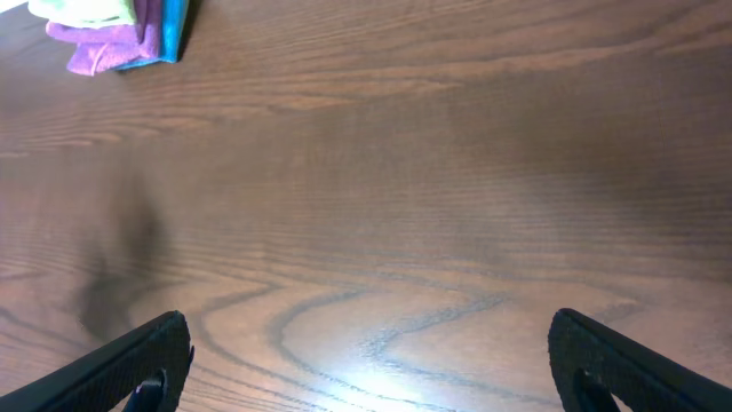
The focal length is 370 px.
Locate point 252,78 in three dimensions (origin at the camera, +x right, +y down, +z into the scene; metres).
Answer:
(-0.128, -0.146, 0.427)

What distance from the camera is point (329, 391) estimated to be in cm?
30.1

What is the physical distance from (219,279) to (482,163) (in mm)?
275

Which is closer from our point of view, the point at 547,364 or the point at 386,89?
the point at 547,364

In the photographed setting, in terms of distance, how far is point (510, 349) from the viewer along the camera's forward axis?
0.850 ft

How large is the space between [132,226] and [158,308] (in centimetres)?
11.4

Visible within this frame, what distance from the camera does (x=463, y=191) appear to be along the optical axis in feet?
0.984

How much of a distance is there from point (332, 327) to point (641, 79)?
0.306 metres

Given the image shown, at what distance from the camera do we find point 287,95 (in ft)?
1.311

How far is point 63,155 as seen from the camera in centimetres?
53.8

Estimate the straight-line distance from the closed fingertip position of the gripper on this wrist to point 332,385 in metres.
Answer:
0.237

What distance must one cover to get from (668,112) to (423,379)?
0.259m

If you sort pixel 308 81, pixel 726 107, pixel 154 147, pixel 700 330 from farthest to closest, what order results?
pixel 154 147
pixel 308 81
pixel 726 107
pixel 700 330

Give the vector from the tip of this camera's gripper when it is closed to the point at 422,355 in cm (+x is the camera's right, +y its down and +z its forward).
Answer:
(4.6, 8.0, 18.6)

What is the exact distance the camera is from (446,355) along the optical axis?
0.274 meters

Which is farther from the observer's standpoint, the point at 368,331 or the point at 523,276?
the point at 368,331

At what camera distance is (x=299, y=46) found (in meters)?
0.412

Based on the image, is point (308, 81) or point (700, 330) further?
point (308, 81)

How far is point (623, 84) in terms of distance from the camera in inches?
10.78

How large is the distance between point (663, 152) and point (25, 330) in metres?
0.705

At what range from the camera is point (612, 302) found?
0.243 m

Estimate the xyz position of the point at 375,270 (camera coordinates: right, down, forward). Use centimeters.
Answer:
(1.1, 5.6, 31.2)

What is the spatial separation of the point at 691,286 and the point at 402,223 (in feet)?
0.639

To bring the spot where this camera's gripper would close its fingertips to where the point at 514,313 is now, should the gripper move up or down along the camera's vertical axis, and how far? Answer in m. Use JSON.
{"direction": "down", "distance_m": 0.043}

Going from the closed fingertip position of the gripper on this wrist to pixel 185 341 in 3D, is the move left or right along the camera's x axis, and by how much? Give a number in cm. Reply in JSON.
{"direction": "left", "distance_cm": 4.6}

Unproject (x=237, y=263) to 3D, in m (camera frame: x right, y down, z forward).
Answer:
(-0.125, 0.059, 0.369)

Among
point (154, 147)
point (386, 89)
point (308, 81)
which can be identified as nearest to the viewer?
point (386, 89)
